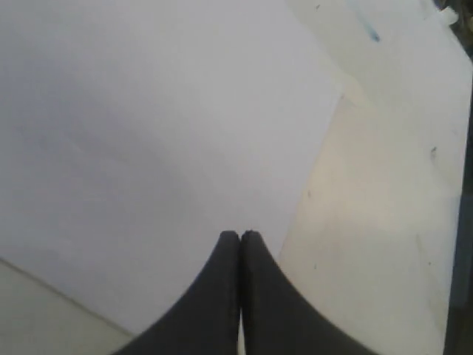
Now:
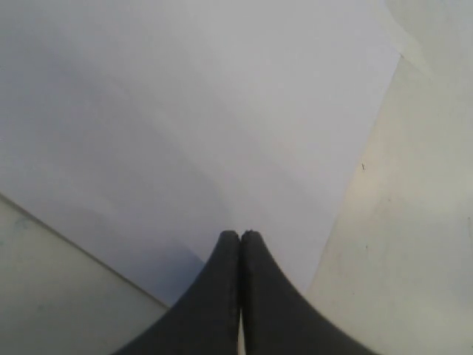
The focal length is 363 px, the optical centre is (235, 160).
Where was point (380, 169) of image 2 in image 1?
[325, 195]
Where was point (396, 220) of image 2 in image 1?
[341, 240]
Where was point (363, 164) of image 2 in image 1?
[309, 192]
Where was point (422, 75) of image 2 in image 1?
[362, 109]
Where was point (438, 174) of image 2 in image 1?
[380, 196]
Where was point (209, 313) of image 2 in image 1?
on the gripper
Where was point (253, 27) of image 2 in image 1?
[204, 79]
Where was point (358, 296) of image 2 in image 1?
hidden
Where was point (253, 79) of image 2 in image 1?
[206, 123]
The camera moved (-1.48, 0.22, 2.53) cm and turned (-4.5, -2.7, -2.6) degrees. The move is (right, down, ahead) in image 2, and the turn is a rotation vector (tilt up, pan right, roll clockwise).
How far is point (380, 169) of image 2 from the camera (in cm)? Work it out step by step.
Match in image 1: (325, 195)
Lens distortion: small
Corrected for the turn = (325, 195) rotated by (4.5, 2.7, 2.6) degrees = (342, 171)
Disparity in x = 342 - 380 = -38 px
Pixels from centre = 342 - 235 = 107 px
Depth = (focal length * move right - pixels from centre * move ahead) / disparity = (363 * (-1.48) - 107 * 2.53) / (-38) = (-537.24 - 270.71) / (-38) = -807.95 / (-38) = 21.3 cm
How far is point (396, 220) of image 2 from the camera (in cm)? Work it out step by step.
Match in image 1: (341, 240)
Lens distortion: small
Corrected for the turn = (341, 240) rotated by (4.5, 2.7, 2.6) degrees = (355, 217)
Disparity in x = 355 - 396 = -41 px
Pixels from centre = 355 - 235 = 120 px
Depth = (focal length * move right - pixels from centre * move ahead) / disparity = (363 * (-1.48) - 120 * 2.53) / (-41) = (-537.24 - 303.6) / (-41) = -840.84 / (-41) = 20.5 cm
